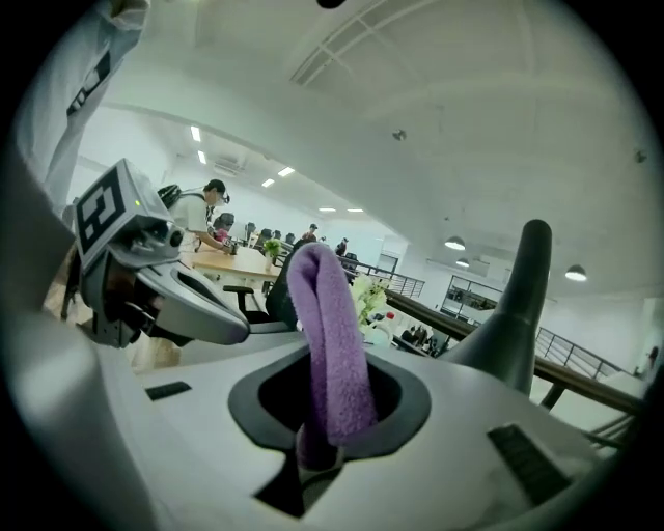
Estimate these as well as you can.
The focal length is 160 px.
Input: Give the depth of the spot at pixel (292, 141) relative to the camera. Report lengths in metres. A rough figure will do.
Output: Its depth is about 2.00m.
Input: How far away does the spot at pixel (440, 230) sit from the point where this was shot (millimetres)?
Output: That's 4358mm.
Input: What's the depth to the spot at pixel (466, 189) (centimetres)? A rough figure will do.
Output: Approximately 252cm.
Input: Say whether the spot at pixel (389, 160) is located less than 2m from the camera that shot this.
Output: no
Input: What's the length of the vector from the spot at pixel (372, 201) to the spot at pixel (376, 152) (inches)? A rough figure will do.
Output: roughly 42in
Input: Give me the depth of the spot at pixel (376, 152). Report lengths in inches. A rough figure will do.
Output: Approximately 97in.
